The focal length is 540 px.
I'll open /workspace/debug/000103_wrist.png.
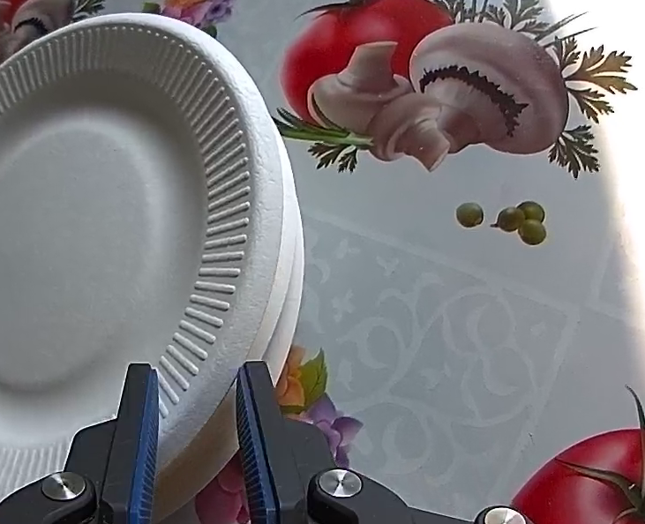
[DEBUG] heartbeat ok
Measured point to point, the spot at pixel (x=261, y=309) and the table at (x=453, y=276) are 54 millimeters apart.
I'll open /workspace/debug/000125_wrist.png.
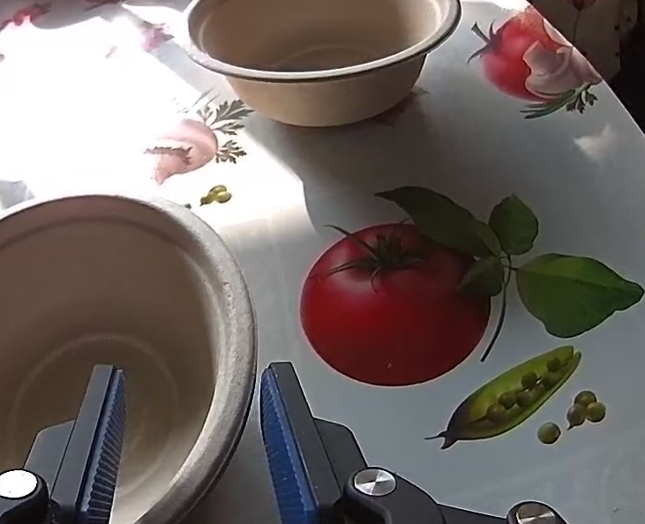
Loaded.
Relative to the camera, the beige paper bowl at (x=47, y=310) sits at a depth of 175 millimeters.
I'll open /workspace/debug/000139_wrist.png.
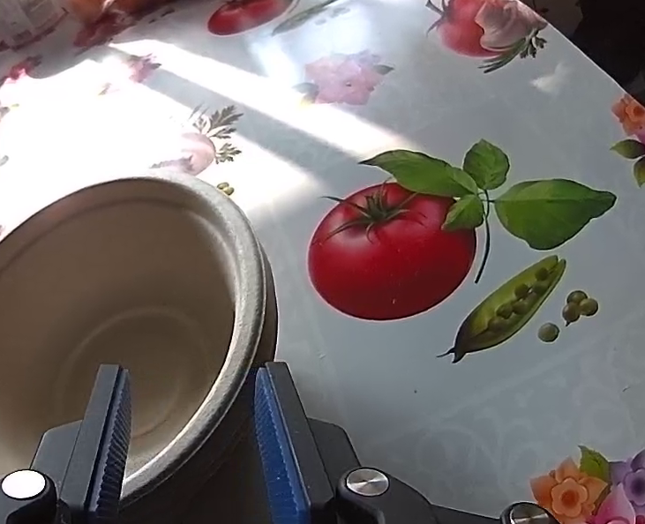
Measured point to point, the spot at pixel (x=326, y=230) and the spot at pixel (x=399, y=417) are 89 millimeters apart.
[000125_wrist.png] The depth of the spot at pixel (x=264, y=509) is 155 millimeters.
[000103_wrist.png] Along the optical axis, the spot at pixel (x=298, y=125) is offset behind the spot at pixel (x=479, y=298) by 37 millimeters.
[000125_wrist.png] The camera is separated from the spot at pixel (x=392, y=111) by 258 millimeters.
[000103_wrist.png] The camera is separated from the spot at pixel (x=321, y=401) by 142 millimeters.
